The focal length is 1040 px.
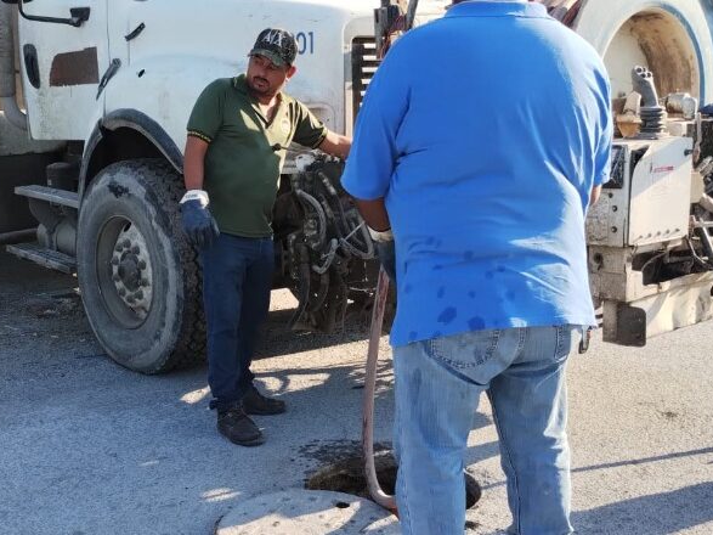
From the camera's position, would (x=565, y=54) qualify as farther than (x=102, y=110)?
No

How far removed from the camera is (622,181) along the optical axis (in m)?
4.18

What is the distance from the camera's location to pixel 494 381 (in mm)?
2865

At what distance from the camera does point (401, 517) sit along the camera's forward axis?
113 inches

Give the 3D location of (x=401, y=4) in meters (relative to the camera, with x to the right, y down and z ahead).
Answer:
(0.20, -1.19, 4.71)

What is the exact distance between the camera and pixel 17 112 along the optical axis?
22.2 ft

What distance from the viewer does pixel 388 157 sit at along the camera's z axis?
2688 millimetres

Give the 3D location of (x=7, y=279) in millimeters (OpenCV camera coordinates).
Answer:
(-2650, 88, 7975)

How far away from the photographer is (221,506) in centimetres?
388

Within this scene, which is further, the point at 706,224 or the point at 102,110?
the point at 102,110

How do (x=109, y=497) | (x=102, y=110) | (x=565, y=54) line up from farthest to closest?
(x=102, y=110)
(x=109, y=497)
(x=565, y=54)

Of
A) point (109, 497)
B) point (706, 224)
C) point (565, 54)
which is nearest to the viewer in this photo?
point (565, 54)

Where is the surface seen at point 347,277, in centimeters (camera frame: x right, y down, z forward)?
(-4, 5, 510)

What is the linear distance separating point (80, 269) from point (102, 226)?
1.04ft

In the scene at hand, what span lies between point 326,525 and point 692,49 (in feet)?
10.2

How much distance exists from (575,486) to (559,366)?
4.65 ft

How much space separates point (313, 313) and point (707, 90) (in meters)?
2.30

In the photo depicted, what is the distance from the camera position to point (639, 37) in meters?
5.23

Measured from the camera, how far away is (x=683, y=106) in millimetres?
4821

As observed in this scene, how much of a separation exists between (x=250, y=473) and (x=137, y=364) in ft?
4.81

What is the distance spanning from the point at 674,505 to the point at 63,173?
14.0 feet

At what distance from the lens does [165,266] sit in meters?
5.16
